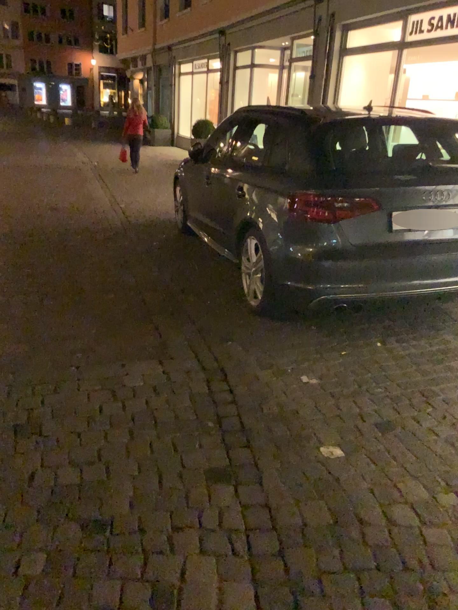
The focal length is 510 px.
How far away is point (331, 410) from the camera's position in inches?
97.1

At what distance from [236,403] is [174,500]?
0.74 m

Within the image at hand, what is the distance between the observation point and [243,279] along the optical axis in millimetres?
3797

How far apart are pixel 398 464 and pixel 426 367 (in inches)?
37.4

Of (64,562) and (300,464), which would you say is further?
(300,464)

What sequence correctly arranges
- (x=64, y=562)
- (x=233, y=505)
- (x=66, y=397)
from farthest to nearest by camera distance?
(x=66, y=397), (x=233, y=505), (x=64, y=562)

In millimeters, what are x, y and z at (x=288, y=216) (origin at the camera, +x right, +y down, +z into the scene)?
(364, -490, 3043)

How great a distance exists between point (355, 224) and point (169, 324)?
1346mm

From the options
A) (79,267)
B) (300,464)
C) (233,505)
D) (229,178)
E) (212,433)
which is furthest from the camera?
(79,267)

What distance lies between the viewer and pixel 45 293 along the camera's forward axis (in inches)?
148

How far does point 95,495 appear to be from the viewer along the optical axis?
1.84 m

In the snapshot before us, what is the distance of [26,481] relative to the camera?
6.20 feet

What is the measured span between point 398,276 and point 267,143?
1363 mm

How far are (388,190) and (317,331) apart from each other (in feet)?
3.26

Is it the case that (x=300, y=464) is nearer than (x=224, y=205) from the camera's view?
Yes

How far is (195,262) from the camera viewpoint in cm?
480

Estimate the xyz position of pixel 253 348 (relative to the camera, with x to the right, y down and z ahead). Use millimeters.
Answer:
(151, 302, 3082)

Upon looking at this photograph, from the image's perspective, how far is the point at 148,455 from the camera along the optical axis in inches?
82.2

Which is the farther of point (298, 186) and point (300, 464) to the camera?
point (298, 186)

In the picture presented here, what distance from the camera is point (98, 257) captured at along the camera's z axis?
4.75 metres

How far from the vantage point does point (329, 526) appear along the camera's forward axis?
1770 millimetres

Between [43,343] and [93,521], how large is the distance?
1.48 m

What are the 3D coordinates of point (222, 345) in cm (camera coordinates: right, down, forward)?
(-4, 29, 310)
